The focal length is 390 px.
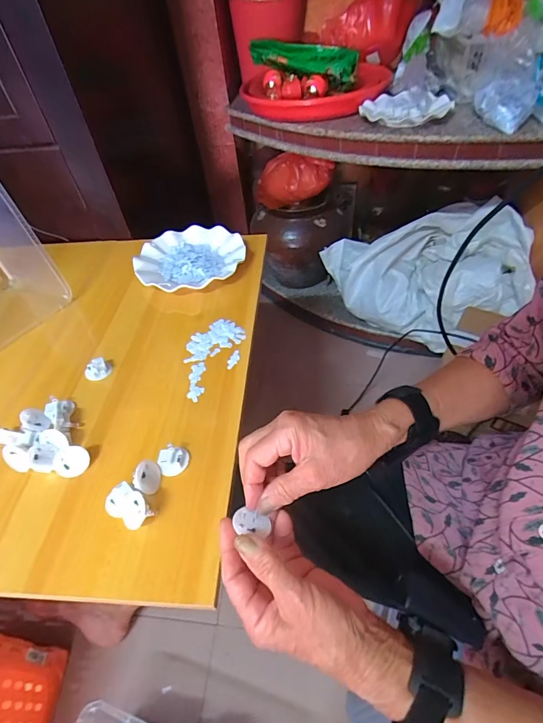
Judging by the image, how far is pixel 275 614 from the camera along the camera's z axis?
290 millimetres

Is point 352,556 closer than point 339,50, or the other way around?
point 352,556

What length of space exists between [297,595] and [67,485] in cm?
26.7

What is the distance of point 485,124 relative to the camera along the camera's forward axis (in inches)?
29.11

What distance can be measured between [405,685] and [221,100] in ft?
4.02

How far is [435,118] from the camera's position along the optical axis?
2.514 feet

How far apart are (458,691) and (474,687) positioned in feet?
0.05

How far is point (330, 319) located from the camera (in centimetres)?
121.6

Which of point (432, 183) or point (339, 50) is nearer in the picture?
point (339, 50)

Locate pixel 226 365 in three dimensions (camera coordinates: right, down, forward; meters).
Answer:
(-0.058, 0.005, 0.502)

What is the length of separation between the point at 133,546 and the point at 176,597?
6.2cm

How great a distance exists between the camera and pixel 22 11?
20.90 inches

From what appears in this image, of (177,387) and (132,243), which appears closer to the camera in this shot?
(177,387)

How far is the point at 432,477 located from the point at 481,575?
0.13 metres

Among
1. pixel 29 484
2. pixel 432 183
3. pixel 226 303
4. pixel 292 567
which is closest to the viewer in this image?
pixel 292 567

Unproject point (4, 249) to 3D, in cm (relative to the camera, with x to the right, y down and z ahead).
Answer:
(-54.2, -22.6, 78.2)

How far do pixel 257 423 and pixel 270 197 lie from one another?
622 mm

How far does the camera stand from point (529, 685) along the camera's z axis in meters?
0.32

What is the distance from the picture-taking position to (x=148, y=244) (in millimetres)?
683

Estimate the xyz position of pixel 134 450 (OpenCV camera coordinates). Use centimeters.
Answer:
(-15.2, 9.9, 42.9)

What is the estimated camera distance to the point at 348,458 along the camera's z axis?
0.32m

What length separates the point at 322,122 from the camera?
0.85 meters

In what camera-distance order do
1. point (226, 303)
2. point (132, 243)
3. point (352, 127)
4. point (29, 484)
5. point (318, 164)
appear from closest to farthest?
1. point (29, 484)
2. point (226, 303)
3. point (132, 243)
4. point (352, 127)
5. point (318, 164)
